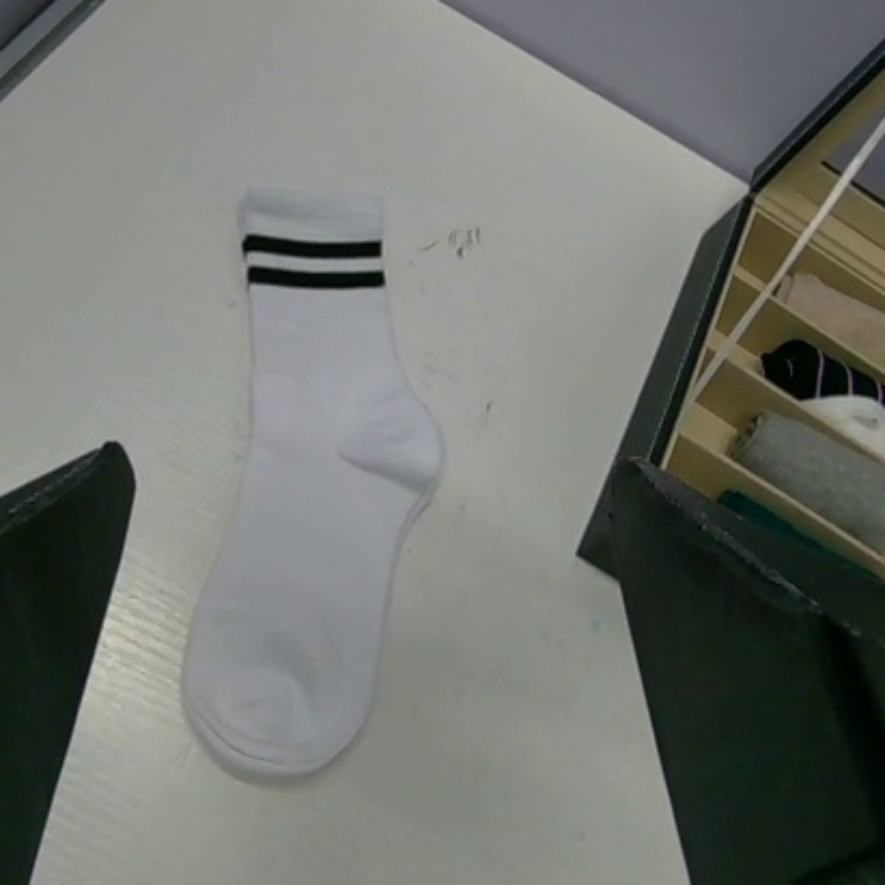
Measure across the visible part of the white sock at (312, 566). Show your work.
Physical size: about 28.3 cm
Opposite edges: (286, 775), (358, 202)
Apparent size = sqrt((358 - 286)^2 + (775 - 202)^2) = 578 px
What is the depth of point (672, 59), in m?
0.53
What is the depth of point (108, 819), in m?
0.32
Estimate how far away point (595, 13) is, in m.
0.53
